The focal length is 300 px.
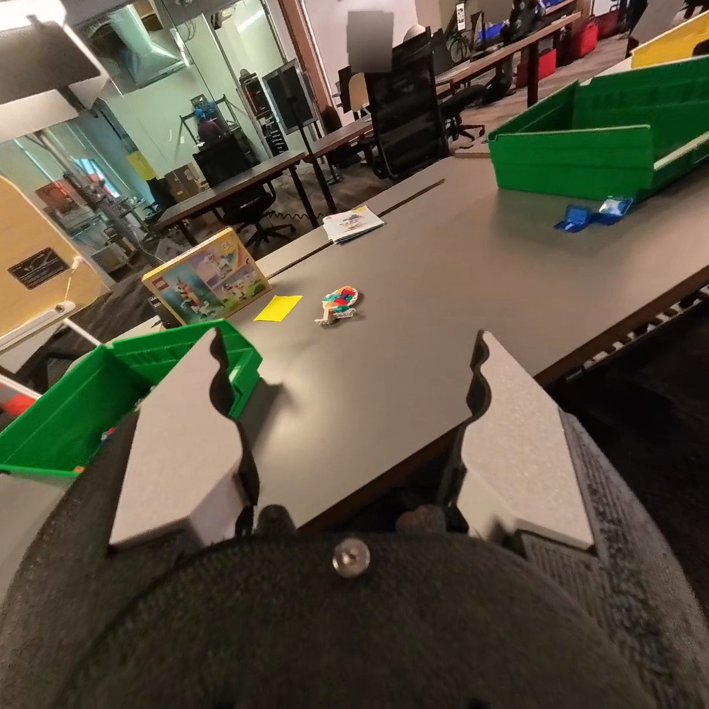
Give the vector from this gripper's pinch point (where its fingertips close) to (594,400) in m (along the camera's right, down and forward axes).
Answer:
(0.742, 0.157, 0.769)

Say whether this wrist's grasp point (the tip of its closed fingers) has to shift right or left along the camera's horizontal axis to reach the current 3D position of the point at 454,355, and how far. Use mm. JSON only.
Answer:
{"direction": "right", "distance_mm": 115}

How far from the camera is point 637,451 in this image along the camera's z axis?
2.600 ft

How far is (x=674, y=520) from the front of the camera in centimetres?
67.8

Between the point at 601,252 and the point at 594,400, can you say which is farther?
the point at 594,400

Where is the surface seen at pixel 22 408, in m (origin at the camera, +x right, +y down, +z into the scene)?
(-1.357, 0.220, 1.215)

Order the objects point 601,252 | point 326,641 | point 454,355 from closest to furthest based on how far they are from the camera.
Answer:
point 326,641 < point 454,355 < point 601,252

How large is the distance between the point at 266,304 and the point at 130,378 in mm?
275

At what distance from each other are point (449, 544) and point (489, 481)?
20 millimetres

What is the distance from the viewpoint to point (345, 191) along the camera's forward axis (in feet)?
12.397

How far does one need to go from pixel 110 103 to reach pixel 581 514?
706.0 cm

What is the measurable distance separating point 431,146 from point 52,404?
2.503 meters

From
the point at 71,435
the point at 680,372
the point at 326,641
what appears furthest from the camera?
the point at 680,372

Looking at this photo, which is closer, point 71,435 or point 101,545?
point 101,545

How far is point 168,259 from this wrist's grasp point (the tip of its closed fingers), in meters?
2.700

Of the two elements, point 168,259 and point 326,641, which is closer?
point 326,641

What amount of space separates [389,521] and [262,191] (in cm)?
310.0

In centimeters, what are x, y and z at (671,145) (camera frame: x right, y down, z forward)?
(51.8, -34.2, 48.6)

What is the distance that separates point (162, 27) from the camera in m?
4.179

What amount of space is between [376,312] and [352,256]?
234mm

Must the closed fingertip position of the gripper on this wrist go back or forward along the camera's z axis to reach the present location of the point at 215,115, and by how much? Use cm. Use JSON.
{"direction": "forward", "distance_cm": 470.4}

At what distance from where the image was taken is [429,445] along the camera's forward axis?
280 mm

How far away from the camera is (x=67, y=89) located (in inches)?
25.43

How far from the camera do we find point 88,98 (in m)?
0.630

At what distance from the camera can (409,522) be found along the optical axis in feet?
2.691

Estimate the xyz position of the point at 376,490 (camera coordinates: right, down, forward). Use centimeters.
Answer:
(2.1, 12.9, 28.1)

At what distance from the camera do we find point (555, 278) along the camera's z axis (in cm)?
37.2
